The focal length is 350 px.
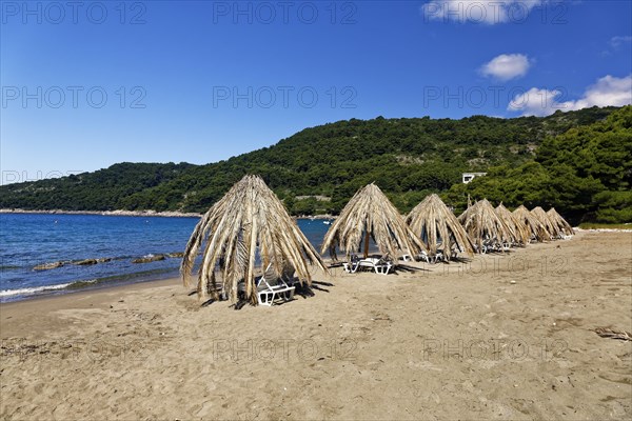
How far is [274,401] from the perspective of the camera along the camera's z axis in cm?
454

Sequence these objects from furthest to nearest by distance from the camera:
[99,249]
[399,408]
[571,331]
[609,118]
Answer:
[609,118]
[99,249]
[571,331]
[399,408]

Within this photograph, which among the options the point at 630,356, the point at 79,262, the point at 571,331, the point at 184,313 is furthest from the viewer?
the point at 79,262

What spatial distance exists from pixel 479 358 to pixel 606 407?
1655mm

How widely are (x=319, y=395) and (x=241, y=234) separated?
17.4 feet

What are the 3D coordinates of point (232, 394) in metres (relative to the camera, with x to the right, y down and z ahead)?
(-1.14, 2.51, 4.75)

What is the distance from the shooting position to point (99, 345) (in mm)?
6793

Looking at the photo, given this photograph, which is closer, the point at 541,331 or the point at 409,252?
the point at 541,331

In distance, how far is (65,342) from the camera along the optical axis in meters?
7.02

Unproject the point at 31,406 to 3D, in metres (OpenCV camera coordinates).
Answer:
(-3.82, 2.63, 4.66)

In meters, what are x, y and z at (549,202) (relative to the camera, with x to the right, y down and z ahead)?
(22.96, -0.78, 34.19)

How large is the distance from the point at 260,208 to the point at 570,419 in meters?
7.21

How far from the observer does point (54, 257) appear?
2405cm

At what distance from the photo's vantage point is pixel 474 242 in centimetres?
1881

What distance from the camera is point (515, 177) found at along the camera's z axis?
1718 inches

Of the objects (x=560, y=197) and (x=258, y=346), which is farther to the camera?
(x=560, y=197)

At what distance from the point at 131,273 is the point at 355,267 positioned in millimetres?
11851

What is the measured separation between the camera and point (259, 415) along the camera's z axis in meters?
4.25

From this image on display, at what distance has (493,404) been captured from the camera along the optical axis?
4336 millimetres

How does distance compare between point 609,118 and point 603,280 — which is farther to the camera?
point 609,118

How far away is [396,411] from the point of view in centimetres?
425

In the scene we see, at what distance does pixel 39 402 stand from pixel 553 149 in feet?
171

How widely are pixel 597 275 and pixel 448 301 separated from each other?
628cm
